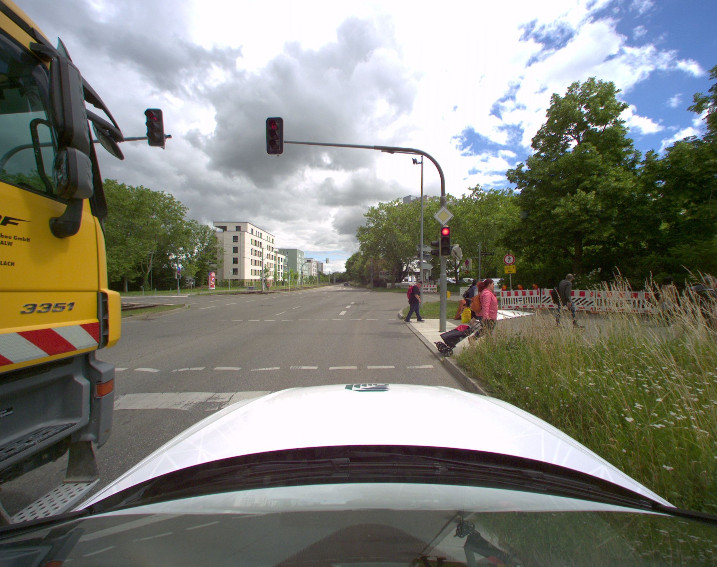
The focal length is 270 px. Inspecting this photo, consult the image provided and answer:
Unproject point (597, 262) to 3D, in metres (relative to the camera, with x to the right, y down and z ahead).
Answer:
(13.50, -1.09, 15.50)

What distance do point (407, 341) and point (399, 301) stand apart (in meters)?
14.0

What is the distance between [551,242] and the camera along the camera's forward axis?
14243 millimetres

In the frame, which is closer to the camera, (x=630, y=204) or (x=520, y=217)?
(x=630, y=204)

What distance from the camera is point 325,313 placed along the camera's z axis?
13.0 m

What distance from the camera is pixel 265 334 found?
26.6ft

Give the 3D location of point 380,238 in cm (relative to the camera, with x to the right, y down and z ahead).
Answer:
(274, -688, 4316)

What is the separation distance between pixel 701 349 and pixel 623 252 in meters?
17.2

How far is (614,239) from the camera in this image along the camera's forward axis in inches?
605

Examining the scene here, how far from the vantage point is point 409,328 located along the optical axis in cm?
870

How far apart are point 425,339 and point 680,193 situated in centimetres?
1283

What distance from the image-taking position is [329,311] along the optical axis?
13734mm

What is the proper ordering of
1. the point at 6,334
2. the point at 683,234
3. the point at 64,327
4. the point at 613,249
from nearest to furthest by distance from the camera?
the point at 6,334, the point at 64,327, the point at 683,234, the point at 613,249

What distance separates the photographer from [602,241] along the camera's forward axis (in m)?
13.9

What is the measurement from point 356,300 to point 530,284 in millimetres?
12262

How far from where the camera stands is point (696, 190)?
10953 mm

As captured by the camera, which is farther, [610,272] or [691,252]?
[610,272]

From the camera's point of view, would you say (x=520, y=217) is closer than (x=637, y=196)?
No

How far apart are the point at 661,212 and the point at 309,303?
20173 mm

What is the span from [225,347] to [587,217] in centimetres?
1516

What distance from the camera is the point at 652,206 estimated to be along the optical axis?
13306mm

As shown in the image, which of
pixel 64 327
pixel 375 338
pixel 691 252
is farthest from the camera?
pixel 691 252

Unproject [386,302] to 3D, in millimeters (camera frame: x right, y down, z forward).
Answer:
(1624, 1476, 19320)
